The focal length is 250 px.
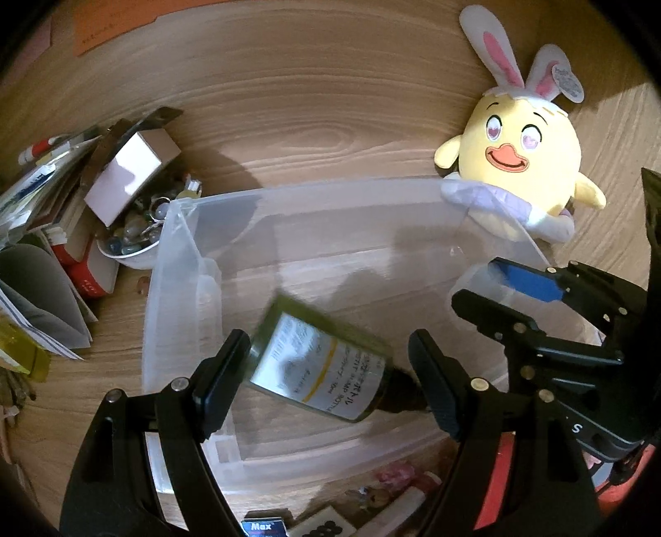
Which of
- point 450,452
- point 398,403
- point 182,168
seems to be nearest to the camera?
point 398,403

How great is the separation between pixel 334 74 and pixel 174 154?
163 mm

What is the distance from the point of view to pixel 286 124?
21.8 centimetres

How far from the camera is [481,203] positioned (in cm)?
20.4

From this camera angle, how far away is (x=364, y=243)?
0.225m

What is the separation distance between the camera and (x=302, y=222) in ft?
0.609

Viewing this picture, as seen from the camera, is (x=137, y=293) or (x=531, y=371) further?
(x=137, y=293)

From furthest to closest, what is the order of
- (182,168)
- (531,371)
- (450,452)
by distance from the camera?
1. (182,168)
2. (450,452)
3. (531,371)

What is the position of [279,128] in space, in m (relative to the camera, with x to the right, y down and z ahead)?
(-0.049, -0.136, 0.219)

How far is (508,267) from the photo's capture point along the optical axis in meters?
0.139

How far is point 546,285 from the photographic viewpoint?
117 millimetres

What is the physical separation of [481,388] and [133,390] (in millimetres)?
217

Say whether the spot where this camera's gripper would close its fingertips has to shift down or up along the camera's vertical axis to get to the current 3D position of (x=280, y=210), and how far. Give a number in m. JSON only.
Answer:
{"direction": "up", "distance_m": 0.074}

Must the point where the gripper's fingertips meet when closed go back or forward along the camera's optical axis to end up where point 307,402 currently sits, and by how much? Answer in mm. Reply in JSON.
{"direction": "back", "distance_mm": 50}

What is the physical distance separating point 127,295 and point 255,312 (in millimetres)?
132

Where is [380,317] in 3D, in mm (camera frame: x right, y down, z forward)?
(39, 39, 191)

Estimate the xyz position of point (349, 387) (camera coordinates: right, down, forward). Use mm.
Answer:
(7, 41, 80)

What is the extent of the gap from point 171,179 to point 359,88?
0.198 meters

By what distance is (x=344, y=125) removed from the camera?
236 mm

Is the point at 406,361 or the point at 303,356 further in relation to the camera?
the point at 406,361

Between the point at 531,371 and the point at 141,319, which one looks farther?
the point at 141,319

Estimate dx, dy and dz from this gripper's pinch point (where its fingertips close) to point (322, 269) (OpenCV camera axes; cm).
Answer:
(-0.6, -3.3, 8.5)

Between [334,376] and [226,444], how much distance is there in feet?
0.360

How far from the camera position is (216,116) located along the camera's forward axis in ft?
0.612

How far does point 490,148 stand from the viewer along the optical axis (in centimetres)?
20.3

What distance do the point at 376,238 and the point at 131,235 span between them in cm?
20.4

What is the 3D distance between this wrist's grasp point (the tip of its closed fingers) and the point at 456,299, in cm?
7.7
